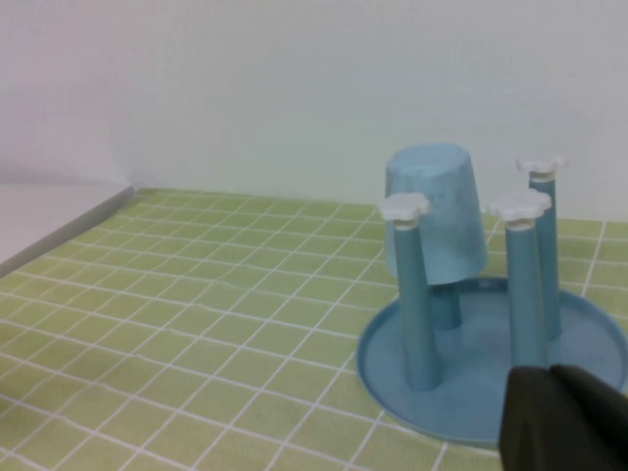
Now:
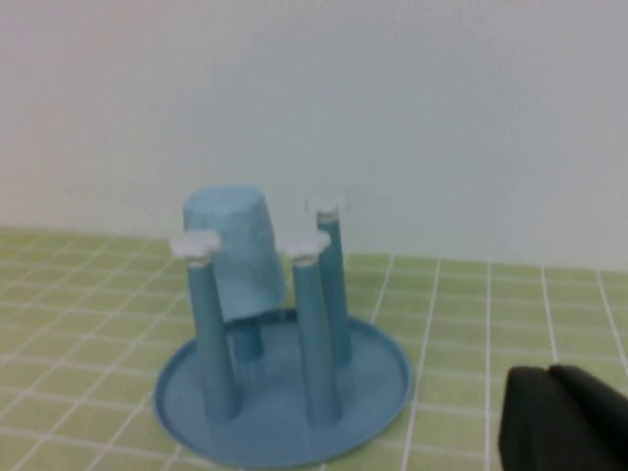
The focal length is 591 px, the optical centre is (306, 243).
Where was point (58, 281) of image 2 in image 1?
[261, 244]
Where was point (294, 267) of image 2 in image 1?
[508, 231]
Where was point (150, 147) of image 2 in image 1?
[343, 113]
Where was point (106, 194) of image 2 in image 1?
[301, 161]
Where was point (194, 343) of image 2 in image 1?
[393, 309]
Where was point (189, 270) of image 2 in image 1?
[396, 233]
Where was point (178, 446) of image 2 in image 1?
[381, 411]
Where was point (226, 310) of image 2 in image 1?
[430, 276]
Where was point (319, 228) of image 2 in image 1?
[534, 188]
